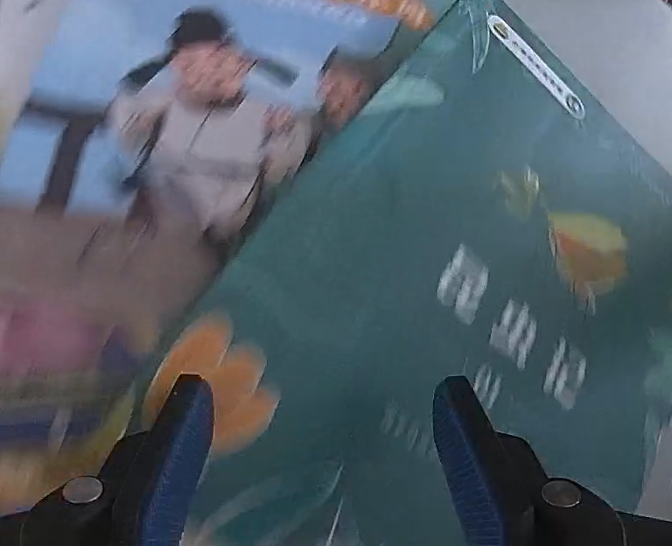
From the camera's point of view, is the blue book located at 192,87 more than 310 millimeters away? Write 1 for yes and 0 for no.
0

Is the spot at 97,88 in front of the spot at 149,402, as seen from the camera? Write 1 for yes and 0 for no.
0

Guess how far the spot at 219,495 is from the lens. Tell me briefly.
Looks like 118 millimeters.

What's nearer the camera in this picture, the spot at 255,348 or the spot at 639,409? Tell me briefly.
It looks like the spot at 255,348 is nearer.

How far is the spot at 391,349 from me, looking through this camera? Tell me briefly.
Its depth is about 143 millimeters.

